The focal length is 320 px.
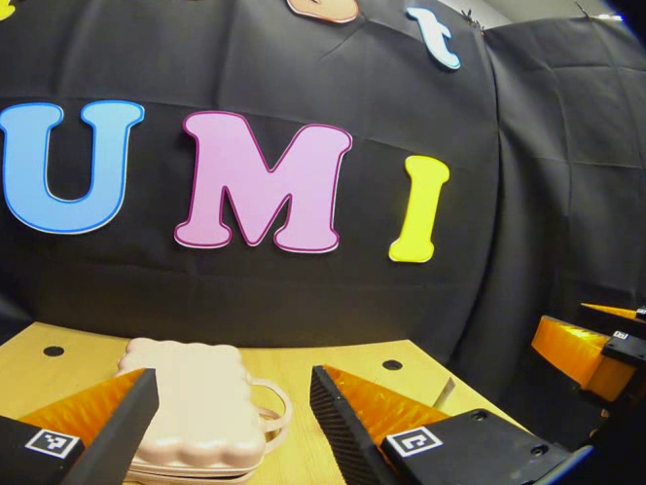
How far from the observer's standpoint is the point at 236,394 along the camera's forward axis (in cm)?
36.4

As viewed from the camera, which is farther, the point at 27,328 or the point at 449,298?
the point at 449,298

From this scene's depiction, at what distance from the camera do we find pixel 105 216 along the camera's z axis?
18.93 inches

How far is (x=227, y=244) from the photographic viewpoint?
613mm

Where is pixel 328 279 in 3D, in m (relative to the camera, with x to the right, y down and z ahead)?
(0.014, 0.093, 0.700)

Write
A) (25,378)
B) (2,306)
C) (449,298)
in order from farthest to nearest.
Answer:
(449,298) > (2,306) > (25,378)

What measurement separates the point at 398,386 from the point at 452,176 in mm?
603

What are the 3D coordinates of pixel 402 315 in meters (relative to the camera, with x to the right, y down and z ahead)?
(0.224, 0.219, 0.813)

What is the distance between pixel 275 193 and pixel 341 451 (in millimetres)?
567

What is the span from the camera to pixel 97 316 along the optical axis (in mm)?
564

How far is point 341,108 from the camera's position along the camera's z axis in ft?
2.084

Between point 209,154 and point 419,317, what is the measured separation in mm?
719

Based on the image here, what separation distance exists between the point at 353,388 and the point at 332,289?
1.958 feet

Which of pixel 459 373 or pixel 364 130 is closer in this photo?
pixel 364 130

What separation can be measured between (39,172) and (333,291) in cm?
70.5

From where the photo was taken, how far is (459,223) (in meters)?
0.826

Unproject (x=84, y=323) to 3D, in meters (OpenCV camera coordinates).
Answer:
(-0.550, 0.238, 0.559)

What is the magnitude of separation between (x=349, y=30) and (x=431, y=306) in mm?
851

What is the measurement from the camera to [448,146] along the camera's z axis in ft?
2.528

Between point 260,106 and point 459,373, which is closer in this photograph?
point 260,106

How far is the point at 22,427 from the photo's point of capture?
4.5cm

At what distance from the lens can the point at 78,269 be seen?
0.503 meters

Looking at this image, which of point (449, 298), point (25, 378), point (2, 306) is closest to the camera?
point (25, 378)
